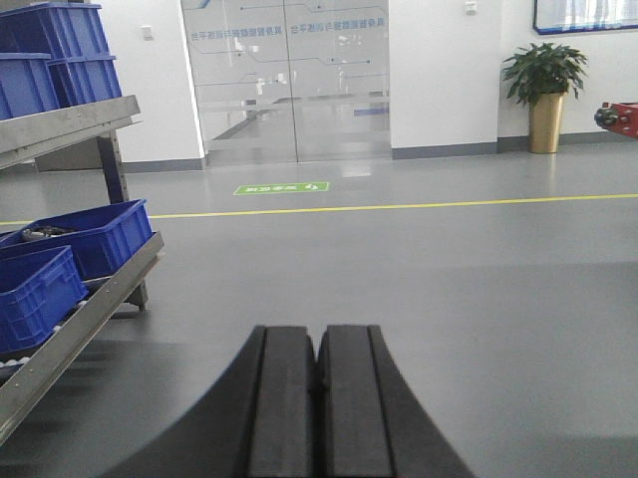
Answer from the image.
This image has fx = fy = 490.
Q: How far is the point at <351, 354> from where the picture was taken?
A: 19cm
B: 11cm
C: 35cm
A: B
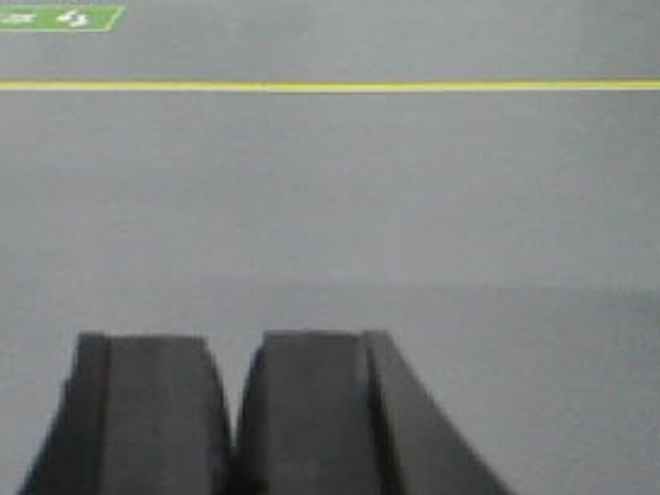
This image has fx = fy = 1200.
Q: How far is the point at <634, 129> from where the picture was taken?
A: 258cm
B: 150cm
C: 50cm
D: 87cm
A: A
